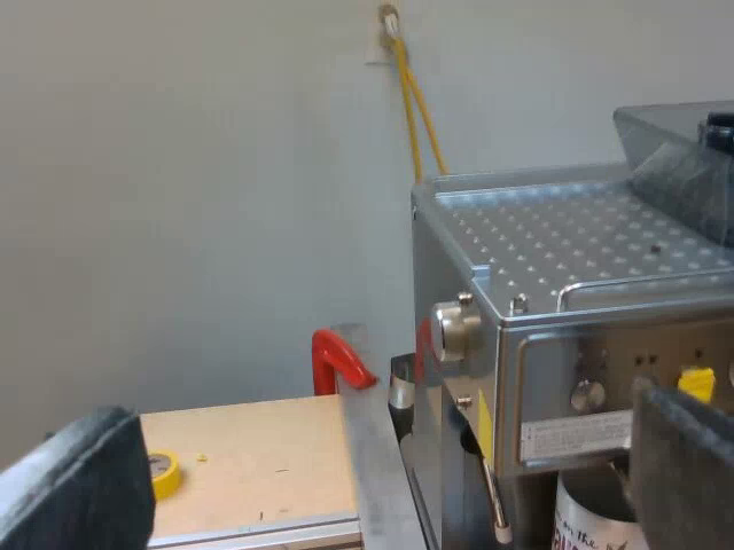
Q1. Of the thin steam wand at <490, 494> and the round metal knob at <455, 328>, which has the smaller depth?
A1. round metal knob

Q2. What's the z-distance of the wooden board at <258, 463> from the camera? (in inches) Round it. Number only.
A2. 30

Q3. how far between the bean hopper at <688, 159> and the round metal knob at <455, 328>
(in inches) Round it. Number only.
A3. 7

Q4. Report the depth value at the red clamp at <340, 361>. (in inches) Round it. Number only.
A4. 32

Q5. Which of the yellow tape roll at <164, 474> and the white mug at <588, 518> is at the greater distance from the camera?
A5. yellow tape roll

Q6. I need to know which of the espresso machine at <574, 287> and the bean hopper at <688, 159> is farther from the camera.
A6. bean hopper

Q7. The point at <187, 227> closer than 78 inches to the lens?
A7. Yes.

